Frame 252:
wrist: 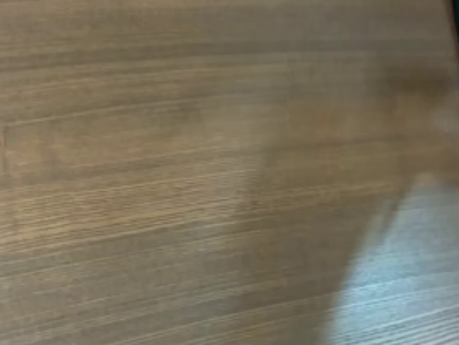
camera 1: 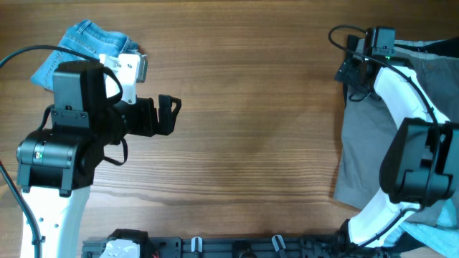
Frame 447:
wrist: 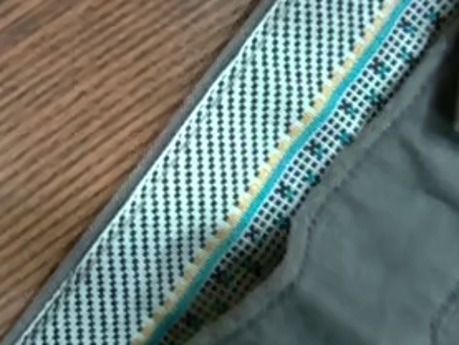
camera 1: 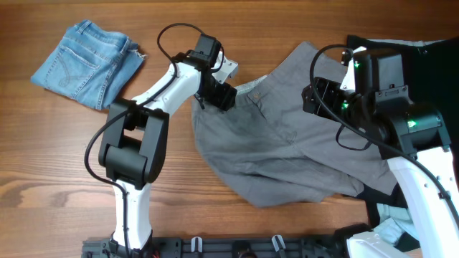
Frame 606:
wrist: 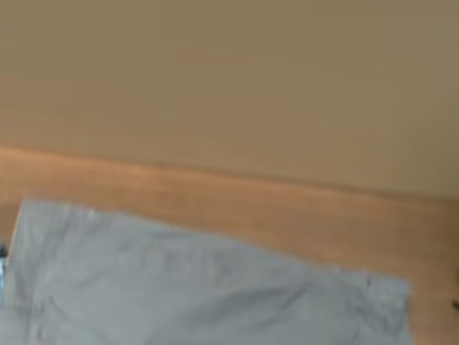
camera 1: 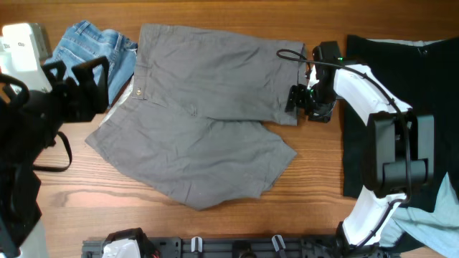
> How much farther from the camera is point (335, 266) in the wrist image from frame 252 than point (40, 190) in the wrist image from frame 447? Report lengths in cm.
38.2
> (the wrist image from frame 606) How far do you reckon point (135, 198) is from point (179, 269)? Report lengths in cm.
12.7
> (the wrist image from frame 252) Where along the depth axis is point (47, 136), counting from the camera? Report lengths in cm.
42.3
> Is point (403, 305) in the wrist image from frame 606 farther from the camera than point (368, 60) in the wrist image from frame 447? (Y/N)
Y
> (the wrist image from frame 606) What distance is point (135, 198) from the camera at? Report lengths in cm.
70.9
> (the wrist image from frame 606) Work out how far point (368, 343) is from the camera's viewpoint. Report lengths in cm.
66.4
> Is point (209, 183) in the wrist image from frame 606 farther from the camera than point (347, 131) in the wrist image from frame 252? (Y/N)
Y
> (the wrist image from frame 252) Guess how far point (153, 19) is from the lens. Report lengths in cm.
49.7
